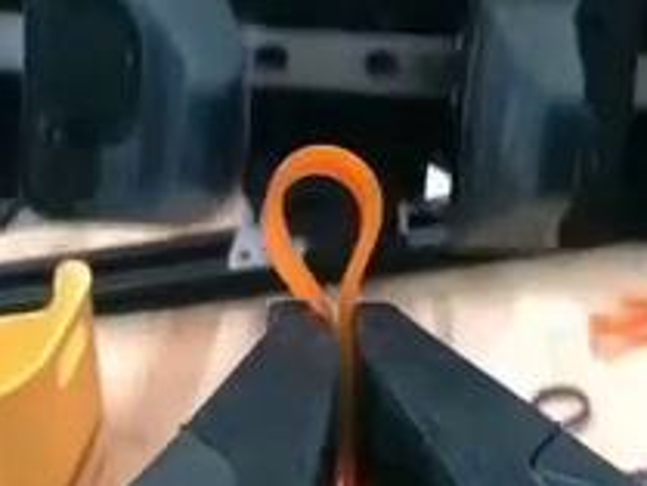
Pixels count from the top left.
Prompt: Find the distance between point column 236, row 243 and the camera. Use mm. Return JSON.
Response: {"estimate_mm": 667}

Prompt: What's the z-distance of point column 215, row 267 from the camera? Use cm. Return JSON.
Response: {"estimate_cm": 65.7}

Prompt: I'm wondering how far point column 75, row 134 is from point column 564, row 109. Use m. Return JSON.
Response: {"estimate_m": 0.080}

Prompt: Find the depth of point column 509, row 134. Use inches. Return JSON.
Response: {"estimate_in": 5.1}

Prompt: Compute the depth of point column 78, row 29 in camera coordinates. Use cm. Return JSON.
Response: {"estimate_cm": 15.5}

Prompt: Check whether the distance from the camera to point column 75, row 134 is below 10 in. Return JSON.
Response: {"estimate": true}

